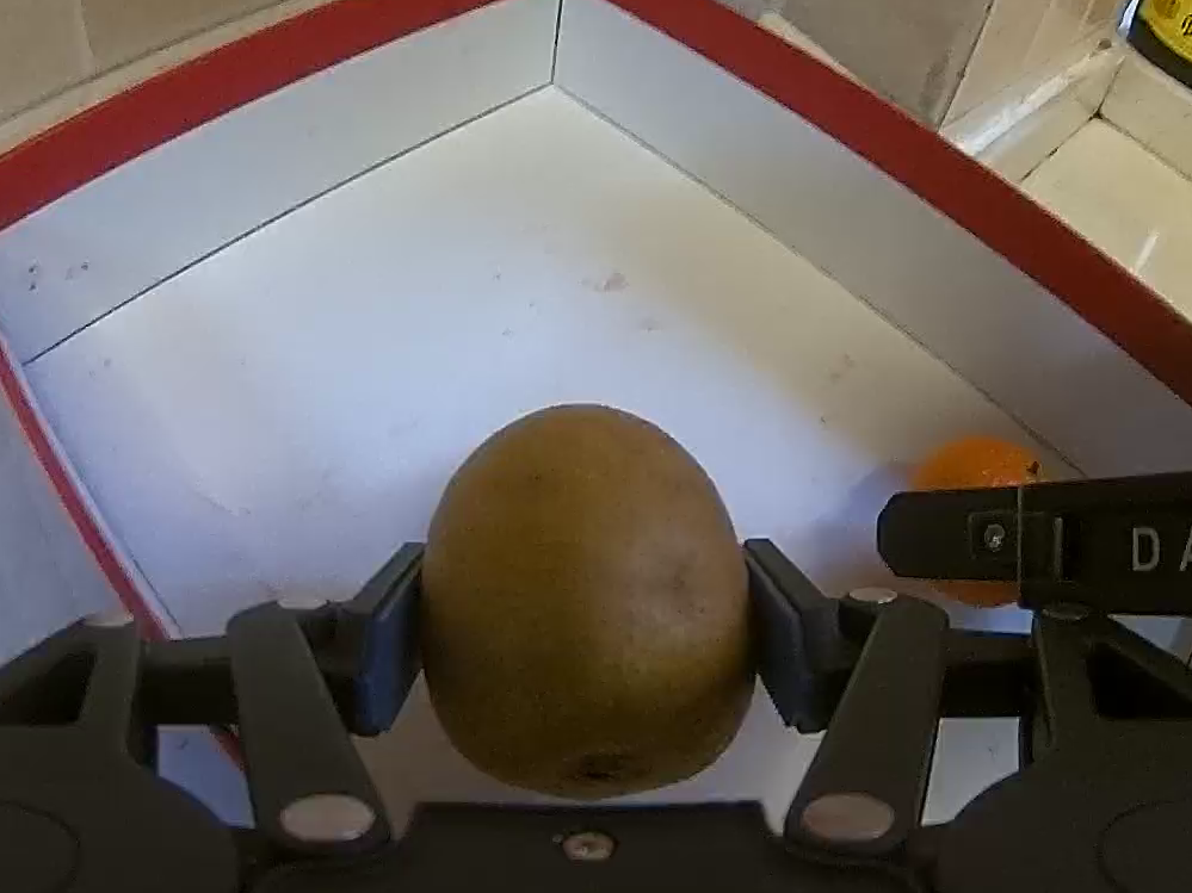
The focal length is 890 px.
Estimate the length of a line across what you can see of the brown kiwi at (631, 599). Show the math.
Actual size ≈ 4.6 cm
Opposite edges: (422, 610), (748, 593)
Size in pixels = sqrt((748 - 422)^2 + (610 - 593)^2) = 326 px
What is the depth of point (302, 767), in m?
0.066
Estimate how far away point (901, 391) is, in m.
0.258
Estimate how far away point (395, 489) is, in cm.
21.8
